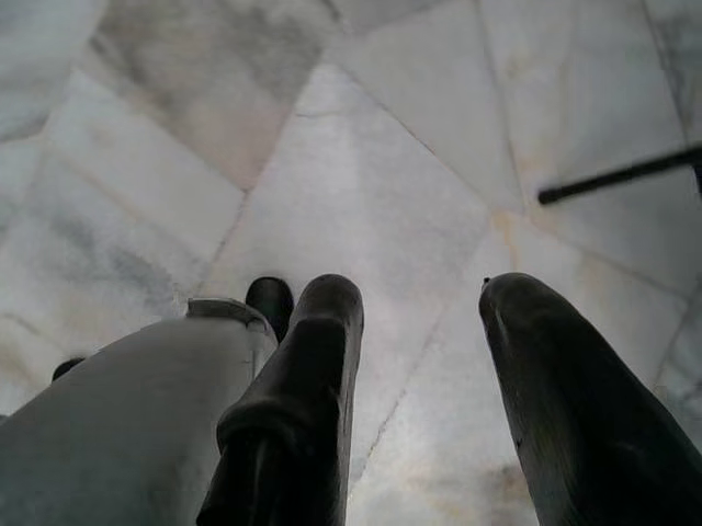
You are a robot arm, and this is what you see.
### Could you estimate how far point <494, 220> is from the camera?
0.63 metres

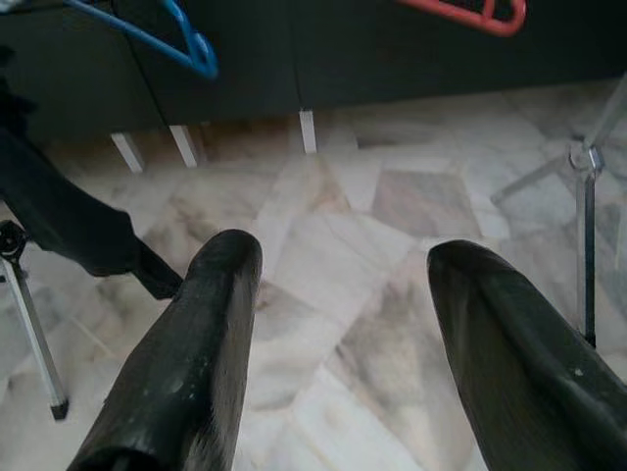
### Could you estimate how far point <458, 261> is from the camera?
0.09 metres

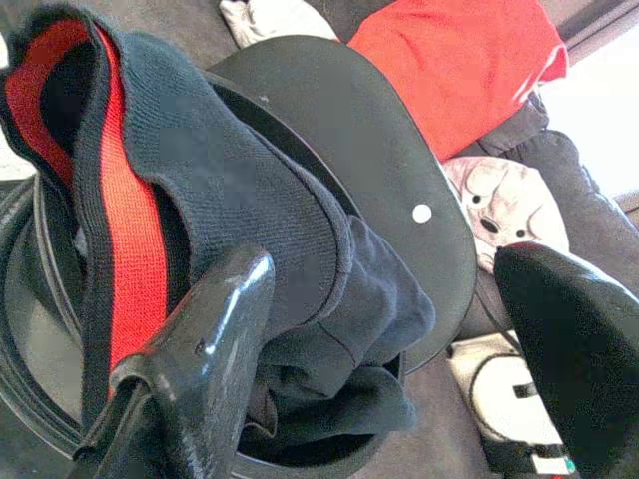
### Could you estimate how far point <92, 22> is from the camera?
0.12 metres

